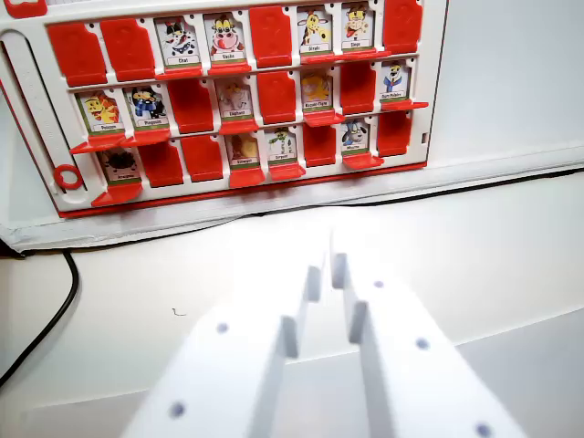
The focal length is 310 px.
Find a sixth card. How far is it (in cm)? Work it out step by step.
Location: (314, 30)
Edge pixels: (299, 32), (331, 30)
Apparent size = sqrt((331 - 299)^2 + (32 - 30)^2) = 32 px
Real size ≈ 2.4 cm
Distance = focal length * real size / apparent size = 310 * 2.4 / 32 = 23.2 cm
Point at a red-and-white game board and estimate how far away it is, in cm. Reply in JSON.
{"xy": [26, 82], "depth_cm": 20.7}
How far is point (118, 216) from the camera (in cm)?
26.1
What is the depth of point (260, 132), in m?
0.25
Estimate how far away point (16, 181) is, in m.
0.26
